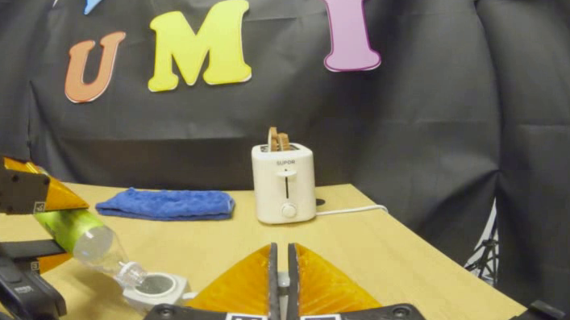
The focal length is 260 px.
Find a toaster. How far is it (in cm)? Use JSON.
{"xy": [284, 183], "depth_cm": 50.1}
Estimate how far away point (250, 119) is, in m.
0.734
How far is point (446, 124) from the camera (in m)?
0.637
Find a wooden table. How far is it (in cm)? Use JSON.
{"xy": [413, 286], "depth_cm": 24.3}
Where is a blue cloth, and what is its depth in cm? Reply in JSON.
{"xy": [167, 203], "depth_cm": 56.6}
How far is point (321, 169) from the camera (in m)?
0.769
